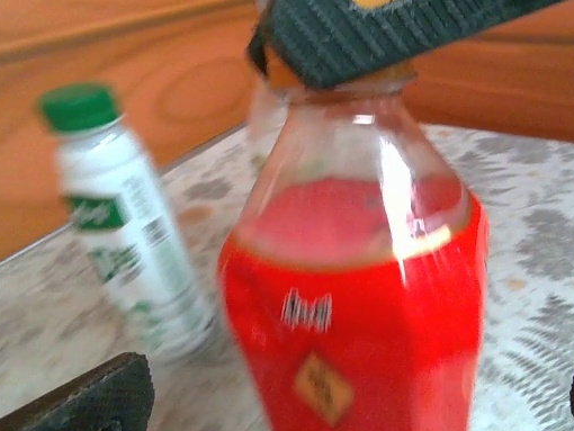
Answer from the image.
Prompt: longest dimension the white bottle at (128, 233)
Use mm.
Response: Around 198 mm long.

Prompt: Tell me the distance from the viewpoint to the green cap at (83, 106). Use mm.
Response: It's about 236 mm away.

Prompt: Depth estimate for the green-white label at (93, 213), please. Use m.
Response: The depth is 0.259 m.

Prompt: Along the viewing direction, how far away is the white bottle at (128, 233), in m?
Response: 0.269 m.

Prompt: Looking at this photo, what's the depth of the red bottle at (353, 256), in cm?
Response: It's 7.9 cm away.

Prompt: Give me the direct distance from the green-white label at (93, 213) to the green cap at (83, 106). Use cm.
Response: Roughly 6.2 cm.

